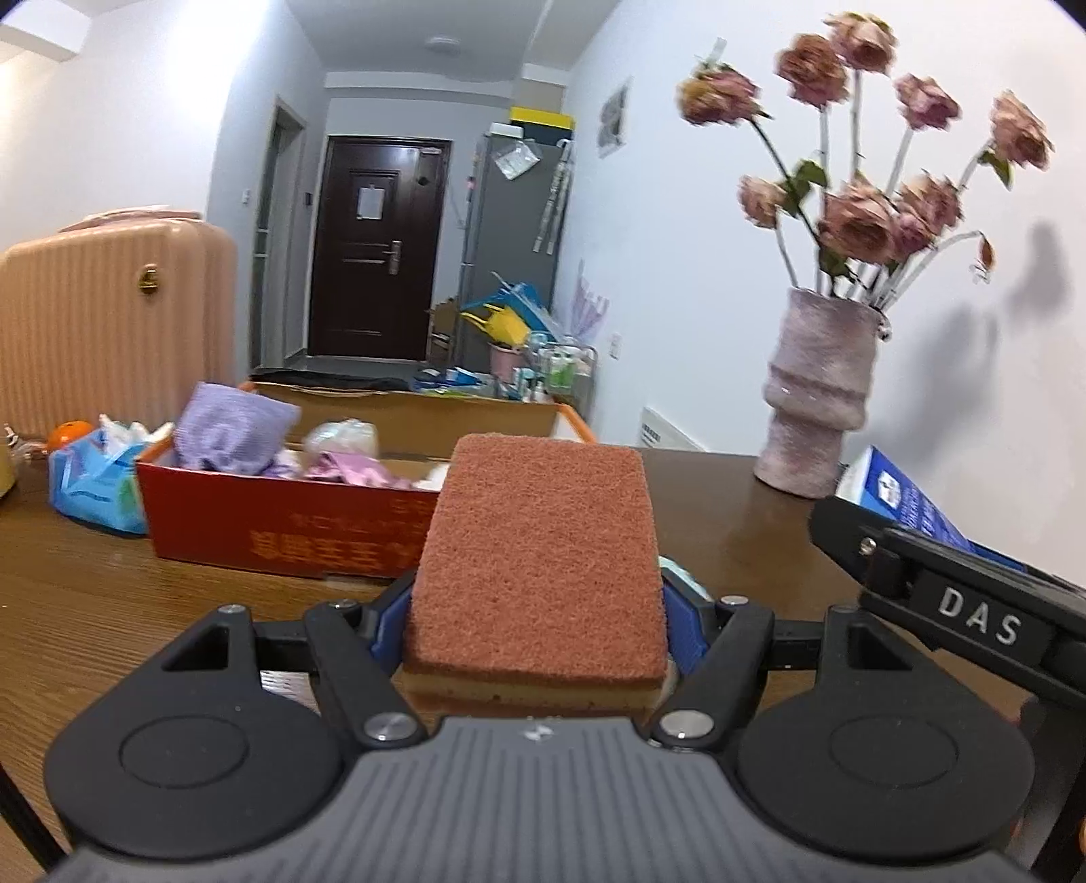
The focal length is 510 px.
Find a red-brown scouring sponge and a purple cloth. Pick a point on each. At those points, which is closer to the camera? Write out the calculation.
Red-brown scouring sponge: at (540, 557), depth ~ 13.4 cm
Purple cloth: at (231, 428), depth ~ 31.3 cm
Comparison: 13.4 < 31.3
Closer to the camera: red-brown scouring sponge
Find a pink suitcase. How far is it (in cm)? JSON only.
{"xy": [116, 320], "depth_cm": 34.7}
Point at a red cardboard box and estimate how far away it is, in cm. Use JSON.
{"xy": [286, 530], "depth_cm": 27.9}
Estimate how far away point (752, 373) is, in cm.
104.2
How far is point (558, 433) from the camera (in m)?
0.50
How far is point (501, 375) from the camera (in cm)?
273.8
